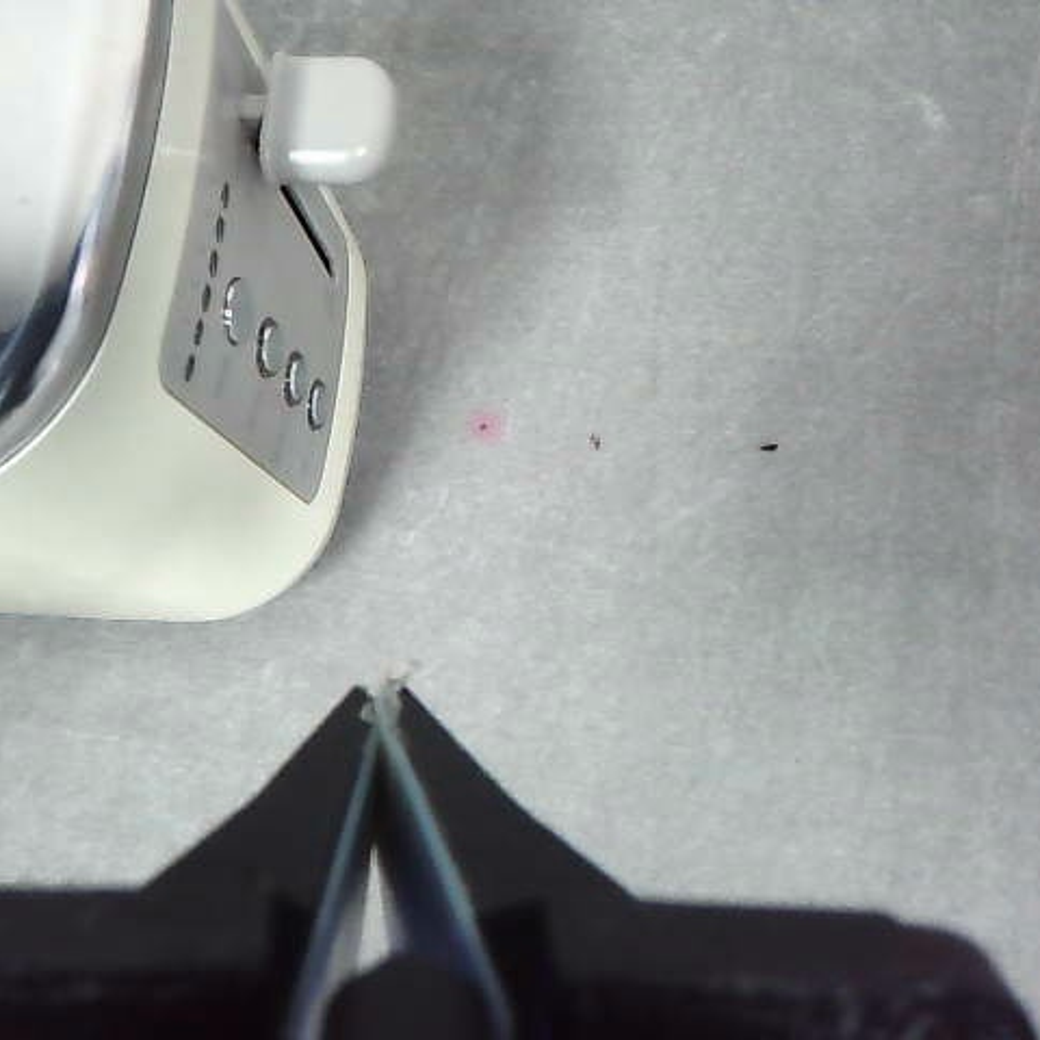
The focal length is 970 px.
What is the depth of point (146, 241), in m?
0.175
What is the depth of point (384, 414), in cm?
33.9
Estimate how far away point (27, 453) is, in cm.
16.5
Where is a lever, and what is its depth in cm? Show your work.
Location: (319, 120)
Edges: (261, 120), (395, 120)
Apparent size = 395 - 261 = 134 px
Real size: about 2.9 cm
Distance from the camera = focal length * real size / apparent size = 970 * 2.9 / 134 = 21.0 cm
